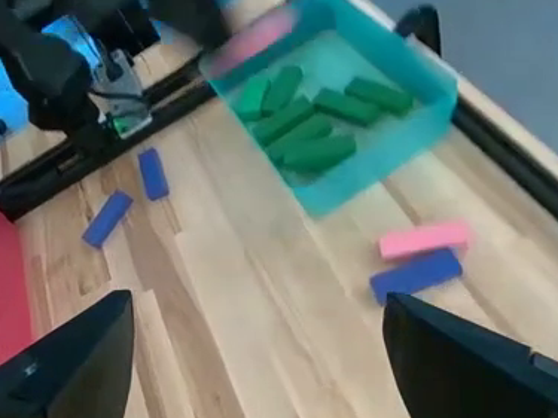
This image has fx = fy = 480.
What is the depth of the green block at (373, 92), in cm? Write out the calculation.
True span ~ 7.7 cm
Edge pixels: (350, 82), (411, 108)
Apparent span = sqrt((411 - 350)**2 + (108 - 82)**2) = 66 px
Depth = focal length * true span / apparent span = 480 * 7.7 / 66 = 56.0 cm
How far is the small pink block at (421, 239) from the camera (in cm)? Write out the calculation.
True span ~ 7.9 cm
Edge pixels: (378, 248), (469, 231)
Apparent span = sqrt((469 - 378)**2 + (248 - 231)**2) = 93 px
Depth = focal length * true span / apparent span = 480 * 7.9 / 93 = 40.8 cm
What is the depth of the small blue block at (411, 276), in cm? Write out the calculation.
True span ~ 7.6 cm
Edge pixels: (374, 291), (458, 259)
Apparent span = sqrt((458 - 374)**2 + (291 - 259)**2) = 90 px
Depth = focal length * true span / apparent span = 480 * 7.6 / 90 = 40.5 cm
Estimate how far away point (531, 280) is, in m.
0.395
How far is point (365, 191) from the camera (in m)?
0.495
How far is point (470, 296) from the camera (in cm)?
40.6
